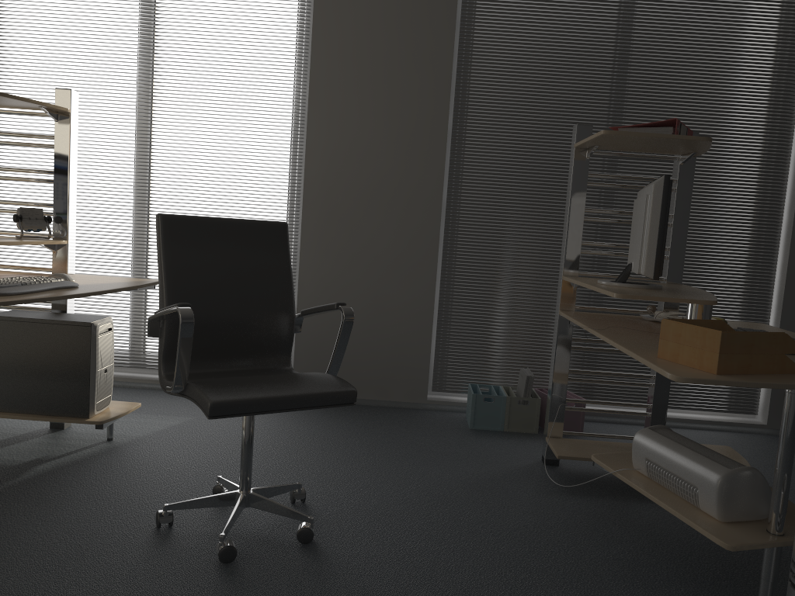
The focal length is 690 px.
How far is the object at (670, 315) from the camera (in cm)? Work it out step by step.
Endpoints: (655, 317), (685, 314)
True size ≈ 13.6 cm
Size in pixels = √((685 − 655)² + (317 − 314)²) = 30 px
Distance = focal length × true size ÷ size in pixels = 690 × 13.6 ÷ 30 = 312.8 cm
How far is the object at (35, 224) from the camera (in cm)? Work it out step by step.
Endpoints: (12, 219), (52, 219)
True size ≈ 17.5 cm
Size in pixels = 52 − 12 = 40 px
Distance = focal length × true size ÷ size in pixels = 690 × 17.5 ÷ 40 = 301.9 cm
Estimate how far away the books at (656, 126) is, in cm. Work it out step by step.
Endpoints: (610, 127), (693, 132)
True size ≈ 34.3 cm
Size in pixels = √((693 − 610)² + (132 − 127)²) = 83 px
Distance = focal length × true size ÷ size in pixels = 690 × 34.3 ÷ 83 = 285.1 cm
